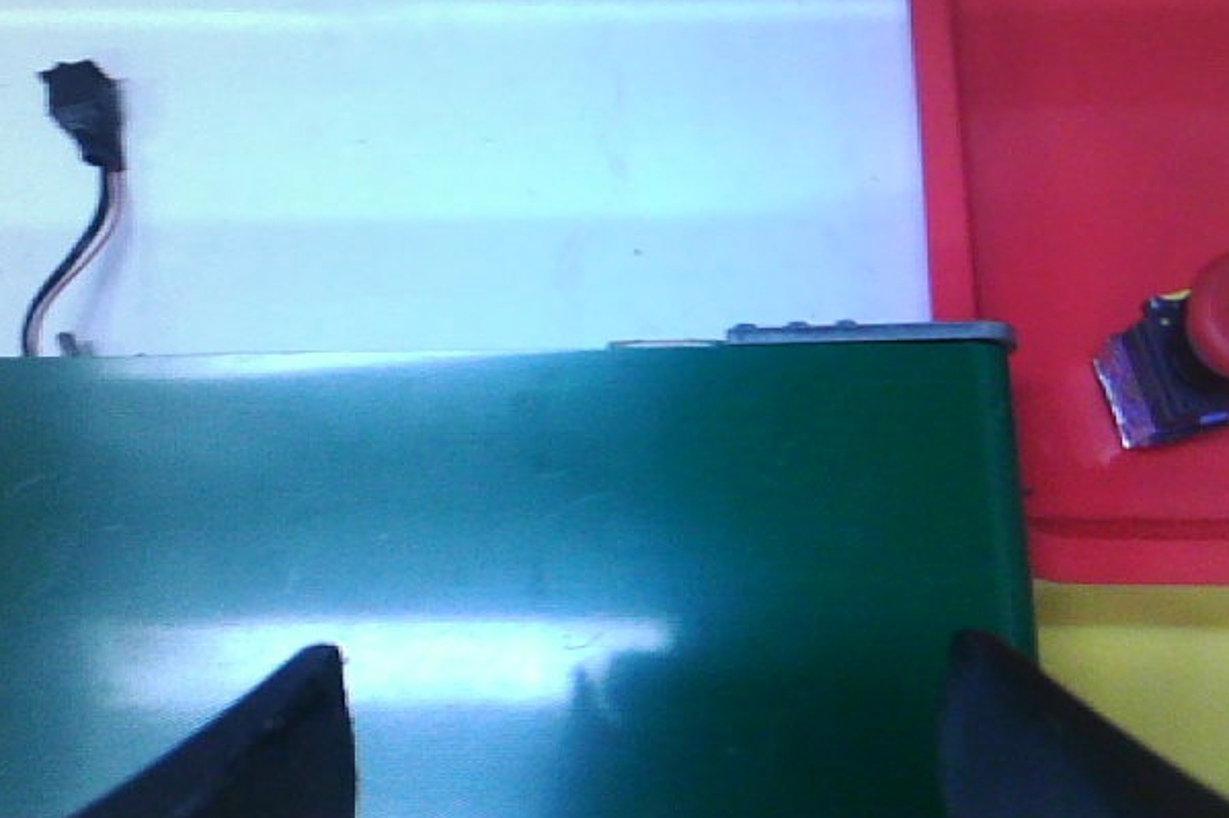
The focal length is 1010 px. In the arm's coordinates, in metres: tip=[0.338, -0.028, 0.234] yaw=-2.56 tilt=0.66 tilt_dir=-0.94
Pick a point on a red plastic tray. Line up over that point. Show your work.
Red plastic tray: at (1113, 117)
Spot straight below the gripper: (693, 740)
Gap right in the image ≈ 0.157 m
Gap up in the image ≈ 0.214 m
Image right, in the arm's axes = (cos(yaw), sin(yaw)) = (cos(-2.56), sin(-2.56)) = (-0.836, -0.549)
Image up, in the arm's axes = (-sin(yaw), cos(yaw)) = (0.549, -0.836)
Move = gap right · image right + gap up · image up = 0.157 · (-0.836, -0.549) + 0.214 · (0.549, -0.836) = (-0.014, -0.265) m
Goal = tip + move = (0.338, -0.028) + (-0.014, -0.265) = (0.324, -0.293) m
Distance to move = √((-0.014)² + (-0.265)²) = 0.265 m
Already lined up (within 0.02 m)? 0.265 ≥ 0.02, so no
